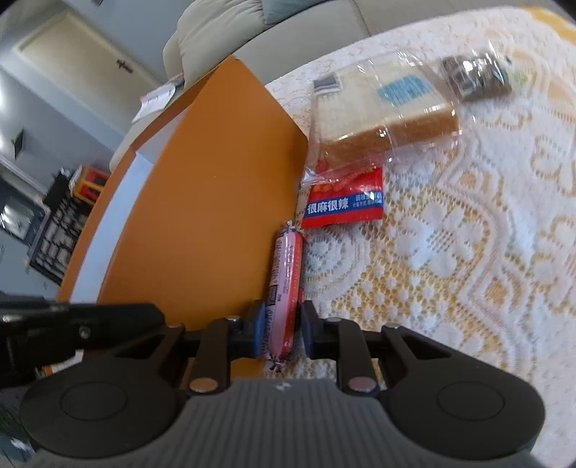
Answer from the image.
Distance, the pink sausage stick seen at <286, 281> to the bread seen at <385, 119>?
Answer:
124 mm
How far is the spot at pixel <170, 268> to the spot at pixel <163, 181>?
Answer:
45 mm
Let me know the depth of the pink sausage stick seen at <286, 281>.
Answer:
151 mm
What's the camera's distance to the blurred dark snack seen at <475, 77>?
Answer:
142 mm
